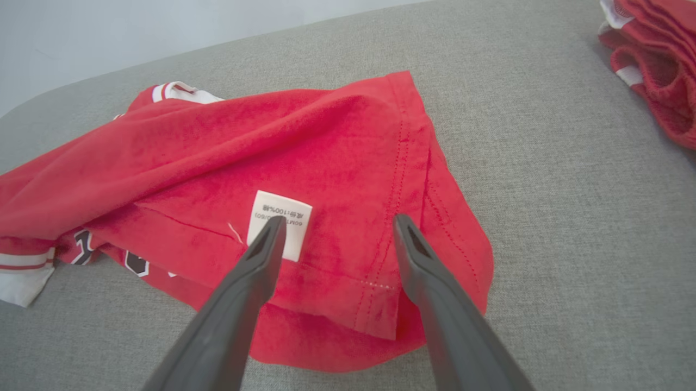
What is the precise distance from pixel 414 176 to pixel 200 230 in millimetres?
126

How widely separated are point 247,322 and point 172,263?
0.339 ft

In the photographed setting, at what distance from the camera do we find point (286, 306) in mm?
131

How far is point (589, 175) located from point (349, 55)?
217 millimetres

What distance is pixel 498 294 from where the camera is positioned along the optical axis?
131 mm

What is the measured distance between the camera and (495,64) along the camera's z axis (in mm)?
209

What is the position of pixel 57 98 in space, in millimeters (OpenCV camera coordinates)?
(-417, -169, 360)

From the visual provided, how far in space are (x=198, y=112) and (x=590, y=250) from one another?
241mm

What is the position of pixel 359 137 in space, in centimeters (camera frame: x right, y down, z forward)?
(0.7, -4.9, 16.6)

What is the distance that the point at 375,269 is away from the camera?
12.9 centimetres

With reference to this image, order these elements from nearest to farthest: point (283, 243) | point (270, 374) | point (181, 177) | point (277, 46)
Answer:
point (283, 243), point (270, 374), point (181, 177), point (277, 46)

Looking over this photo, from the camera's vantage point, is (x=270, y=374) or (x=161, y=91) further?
(x=161, y=91)

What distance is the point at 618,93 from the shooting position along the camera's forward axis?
0.17 m

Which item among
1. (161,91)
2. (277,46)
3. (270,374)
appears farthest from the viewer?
(277,46)

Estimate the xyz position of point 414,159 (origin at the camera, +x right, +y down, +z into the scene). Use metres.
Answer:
(0.039, -0.034, 0.158)

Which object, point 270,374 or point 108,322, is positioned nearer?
point 270,374

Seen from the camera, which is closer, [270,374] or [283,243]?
[283,243]

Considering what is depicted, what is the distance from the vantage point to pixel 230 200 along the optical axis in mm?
157

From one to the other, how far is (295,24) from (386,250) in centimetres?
50.2

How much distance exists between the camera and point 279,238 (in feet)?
0.33

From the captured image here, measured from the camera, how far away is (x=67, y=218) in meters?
0.16

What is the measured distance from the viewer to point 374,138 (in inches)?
6.47

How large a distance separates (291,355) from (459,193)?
0.12 metres
